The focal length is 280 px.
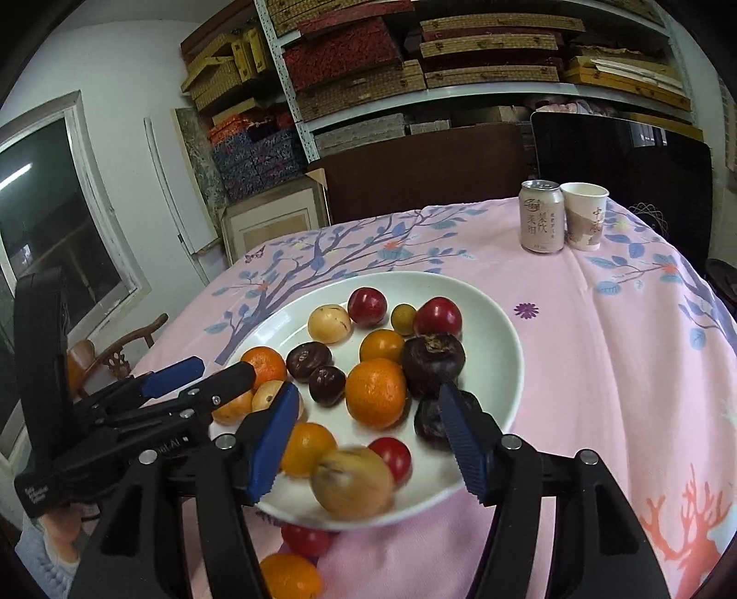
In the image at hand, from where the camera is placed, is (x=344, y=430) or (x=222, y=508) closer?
(x=222, y=508)

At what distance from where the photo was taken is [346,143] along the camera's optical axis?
1.06 m

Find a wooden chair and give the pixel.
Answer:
(115,355)

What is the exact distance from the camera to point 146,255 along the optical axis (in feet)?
3.27

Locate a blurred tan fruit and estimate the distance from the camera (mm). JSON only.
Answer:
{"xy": [353, 482], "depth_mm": 111}

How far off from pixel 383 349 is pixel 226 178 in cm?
158.3

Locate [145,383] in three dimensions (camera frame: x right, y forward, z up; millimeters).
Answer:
(-166, 156, -51)

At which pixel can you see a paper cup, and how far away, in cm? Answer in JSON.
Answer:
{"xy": [585, 214], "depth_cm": 27.1}

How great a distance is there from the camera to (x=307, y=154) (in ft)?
3.62

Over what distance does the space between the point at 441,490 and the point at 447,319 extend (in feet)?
0.43

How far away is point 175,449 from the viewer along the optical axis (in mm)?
89

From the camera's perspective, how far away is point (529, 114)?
2.661ft

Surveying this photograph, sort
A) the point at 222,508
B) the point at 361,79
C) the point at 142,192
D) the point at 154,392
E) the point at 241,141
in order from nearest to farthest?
the point at 222,508 < the point at 154,392 < the point at 361,79 < the point at 142,192 < the point at 241,141

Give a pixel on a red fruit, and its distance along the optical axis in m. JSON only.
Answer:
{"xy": [307, 539], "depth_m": 0.122}

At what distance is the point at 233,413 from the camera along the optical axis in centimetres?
19.0

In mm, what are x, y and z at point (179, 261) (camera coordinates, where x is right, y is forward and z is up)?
(-955, 1171, 267)

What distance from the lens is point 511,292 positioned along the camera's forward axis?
0.28 meters

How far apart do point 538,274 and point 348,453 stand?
29.3 centimetres

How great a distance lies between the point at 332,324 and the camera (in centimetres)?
26.7

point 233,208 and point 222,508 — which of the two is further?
point 233,208

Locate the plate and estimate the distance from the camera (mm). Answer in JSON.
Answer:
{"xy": [507, 350], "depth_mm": 184}

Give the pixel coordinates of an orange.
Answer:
[290,576]

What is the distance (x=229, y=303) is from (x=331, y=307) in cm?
27.0
